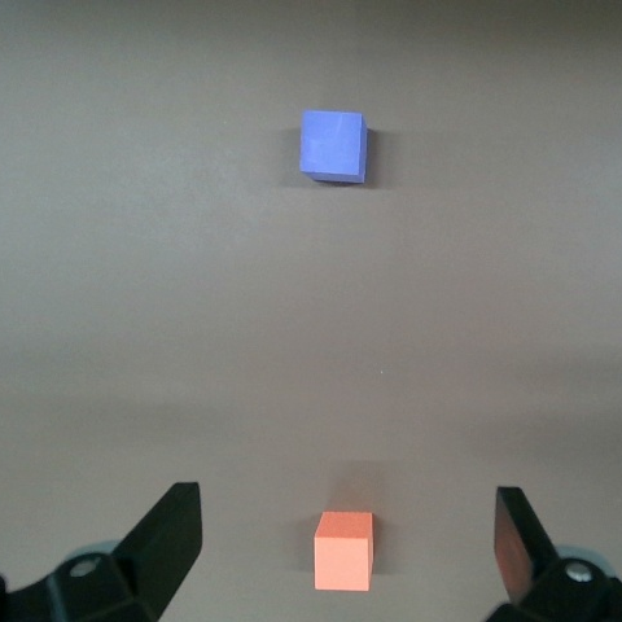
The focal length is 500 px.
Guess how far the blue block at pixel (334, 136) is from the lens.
495 millimetres
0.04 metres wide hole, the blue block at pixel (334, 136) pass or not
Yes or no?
no
